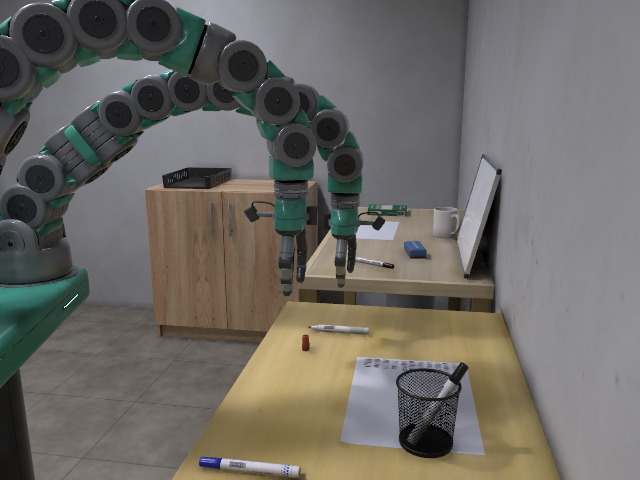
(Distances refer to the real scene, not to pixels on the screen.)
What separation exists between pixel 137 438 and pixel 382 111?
6.325ft

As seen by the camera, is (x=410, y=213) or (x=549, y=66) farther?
(x=410, y=213)

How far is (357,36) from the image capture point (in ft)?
9.693

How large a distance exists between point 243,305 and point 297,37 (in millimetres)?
1406

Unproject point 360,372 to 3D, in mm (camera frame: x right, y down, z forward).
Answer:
(76, 247, 1087)

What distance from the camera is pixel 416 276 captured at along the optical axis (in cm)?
157.2

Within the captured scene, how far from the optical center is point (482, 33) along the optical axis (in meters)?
2.107

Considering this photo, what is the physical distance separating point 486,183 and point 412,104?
148.2cm

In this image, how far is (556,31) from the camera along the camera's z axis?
36.36 inches

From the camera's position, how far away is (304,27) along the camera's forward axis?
9.801 feet

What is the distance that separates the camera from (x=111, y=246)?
136.78 inches

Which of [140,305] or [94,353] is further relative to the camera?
[140,305]

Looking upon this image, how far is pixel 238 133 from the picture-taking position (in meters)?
3.179

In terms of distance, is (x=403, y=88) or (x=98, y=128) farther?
(x=403, y=88)

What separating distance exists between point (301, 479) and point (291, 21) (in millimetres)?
2641

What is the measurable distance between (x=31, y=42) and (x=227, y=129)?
2412 mm

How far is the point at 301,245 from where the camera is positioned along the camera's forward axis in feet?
3.486

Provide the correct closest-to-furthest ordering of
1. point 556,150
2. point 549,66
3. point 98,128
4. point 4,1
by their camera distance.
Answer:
point 556,150
point 549,66
point 98,128
point 4,1

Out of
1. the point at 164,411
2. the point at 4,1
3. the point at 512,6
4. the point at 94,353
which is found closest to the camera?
the point at 512,6

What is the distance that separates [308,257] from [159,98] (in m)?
1.905

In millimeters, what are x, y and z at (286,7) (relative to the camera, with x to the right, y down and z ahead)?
(-172, -1190, 2979)

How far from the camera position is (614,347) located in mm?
602

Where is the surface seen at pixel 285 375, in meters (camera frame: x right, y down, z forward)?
(-0.064, 0.251, 1.076)
